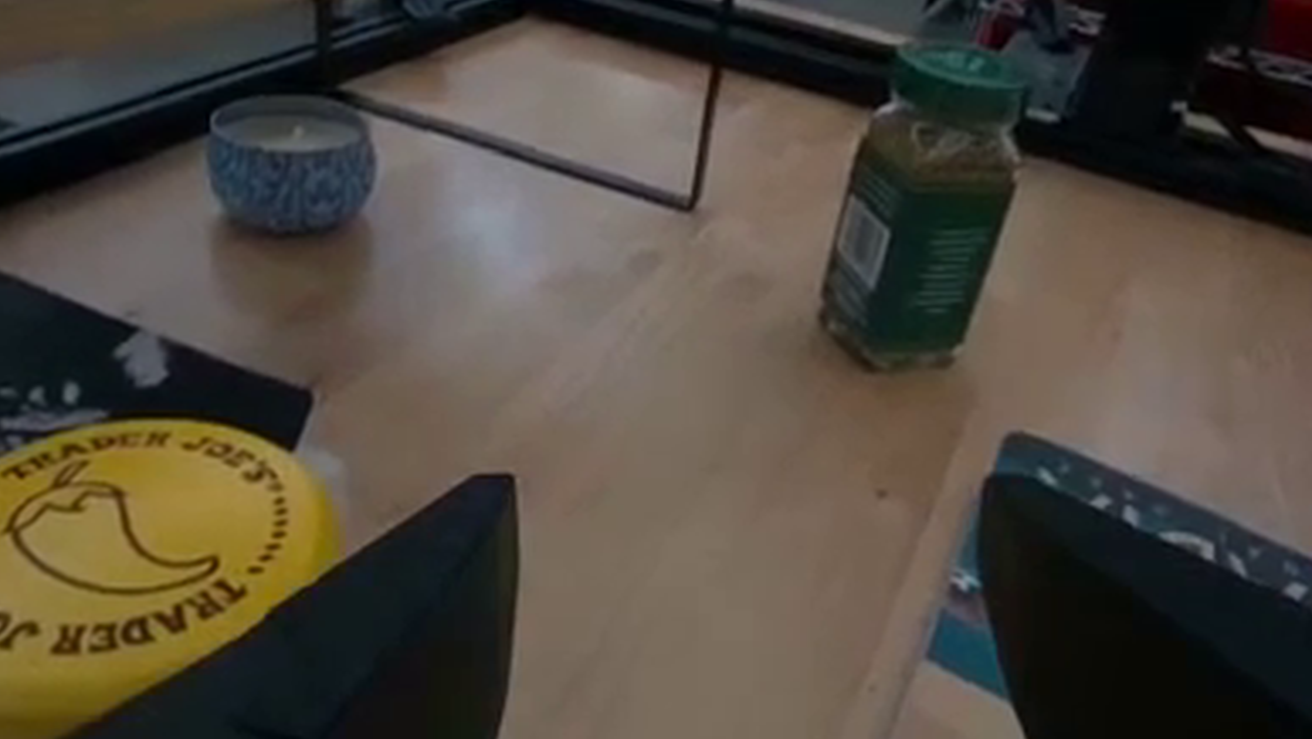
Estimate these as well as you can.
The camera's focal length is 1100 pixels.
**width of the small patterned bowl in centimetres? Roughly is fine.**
I'd put it at 6 cm.

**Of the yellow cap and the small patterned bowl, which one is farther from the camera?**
The small patterned bowl.

